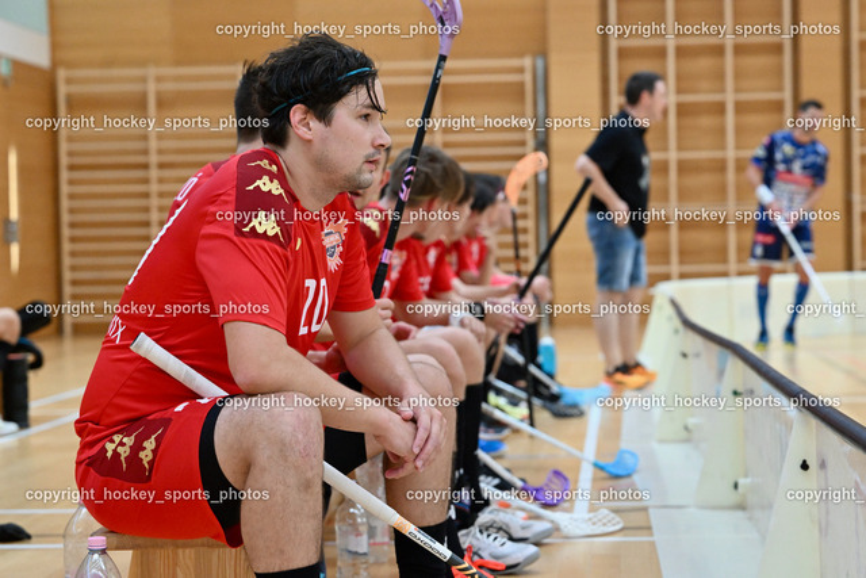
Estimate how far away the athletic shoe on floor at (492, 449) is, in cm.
806.6
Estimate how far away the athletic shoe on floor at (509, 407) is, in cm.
983.6
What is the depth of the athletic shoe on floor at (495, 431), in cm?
901.6
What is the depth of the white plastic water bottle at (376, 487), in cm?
554.5
